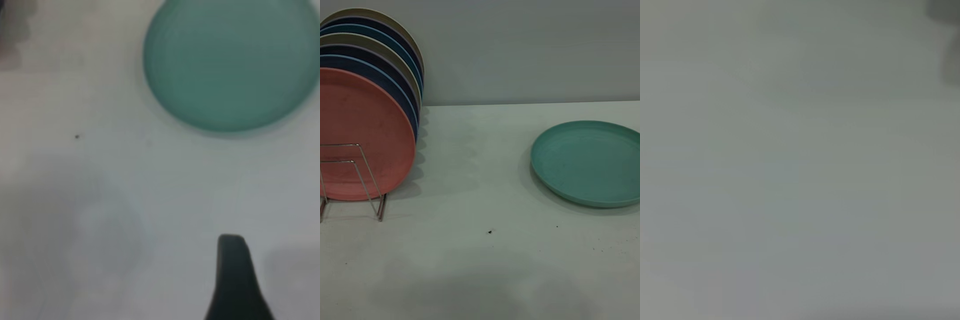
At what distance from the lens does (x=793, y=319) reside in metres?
0.46

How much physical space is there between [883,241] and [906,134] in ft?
0.20

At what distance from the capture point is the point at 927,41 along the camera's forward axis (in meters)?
0.48

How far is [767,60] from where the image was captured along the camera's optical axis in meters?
0.49

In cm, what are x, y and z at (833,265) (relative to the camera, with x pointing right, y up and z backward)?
(1.7, -5.6, -45.8)

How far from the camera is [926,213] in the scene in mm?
456

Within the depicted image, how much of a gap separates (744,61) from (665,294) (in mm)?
133

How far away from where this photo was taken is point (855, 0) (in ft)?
1.61

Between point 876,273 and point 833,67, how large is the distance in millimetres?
118

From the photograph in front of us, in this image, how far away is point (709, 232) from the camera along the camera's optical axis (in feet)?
1.55

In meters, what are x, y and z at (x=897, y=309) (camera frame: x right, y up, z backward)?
(0.050, -0.077, -0.447)

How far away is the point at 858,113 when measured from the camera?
1.558 feet

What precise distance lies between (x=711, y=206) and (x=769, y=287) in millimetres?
55

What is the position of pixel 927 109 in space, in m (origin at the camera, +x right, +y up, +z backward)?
(0.070, 0.028, -0.469)

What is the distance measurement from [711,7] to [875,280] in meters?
0.18

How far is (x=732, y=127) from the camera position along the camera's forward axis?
48.4 cm

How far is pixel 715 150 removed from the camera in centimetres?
48.3
